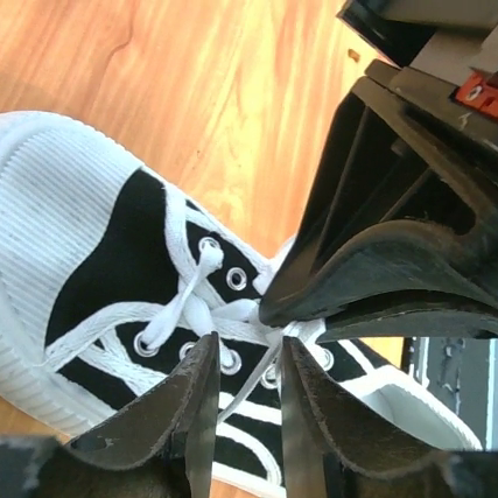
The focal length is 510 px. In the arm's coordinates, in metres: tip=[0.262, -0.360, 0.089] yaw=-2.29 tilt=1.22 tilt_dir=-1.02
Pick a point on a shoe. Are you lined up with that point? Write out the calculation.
Shoe: pixel (81, 271)
Going straight down, the gripper lands at: (251, 343)
Gap right in the image ≈ -0.038 m
Gap up in the image ≈ 0.022 m
Image right, in the arm's axes = (cos(yaw), sin(yaw)) = (cos(-2.29), sin(-2.29)) = (-0.659, -0.752)
Image up, in the arm's axes = (-sin(yaw), cos(yaw)) = (0.752, -0.659)
Move = gap right × image right + gap up × image up = -0.038 × (-0.659, -0.752) + 0.022 × (0.752, -0.659) = (0.042, 0.014) m
Goal = tip + move = (0.262, -0.360) + (0.042, 0.014) = (0.304, -0.346) m
Length of the move = √(0.042² + 0.014²) = 0.044 m
Lined up (within 0.02 m)? 0.044 ≥ 0.02, so no
